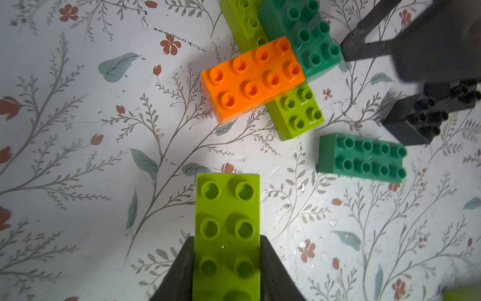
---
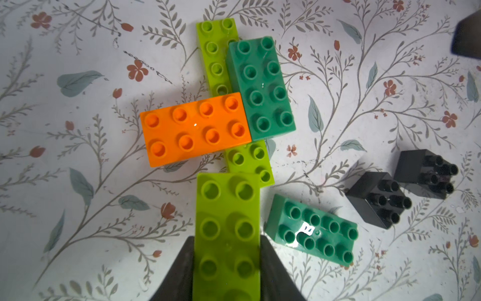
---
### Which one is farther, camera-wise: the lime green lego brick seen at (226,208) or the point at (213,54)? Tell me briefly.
The point at (213,54) sits farther back.

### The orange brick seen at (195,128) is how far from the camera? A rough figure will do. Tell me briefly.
It's 11 centimeters away.

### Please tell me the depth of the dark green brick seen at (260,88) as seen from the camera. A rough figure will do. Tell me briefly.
Depth: 12 centimeters.

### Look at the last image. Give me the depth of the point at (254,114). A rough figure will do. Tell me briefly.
12 centimeters.

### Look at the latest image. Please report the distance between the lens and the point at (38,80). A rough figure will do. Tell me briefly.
Depth: 13 centimeters.

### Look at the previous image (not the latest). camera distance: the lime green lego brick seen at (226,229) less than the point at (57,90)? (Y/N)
Y

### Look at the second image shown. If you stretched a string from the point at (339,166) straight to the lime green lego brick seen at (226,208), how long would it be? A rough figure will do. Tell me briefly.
Around 13 centimeters, point to point.

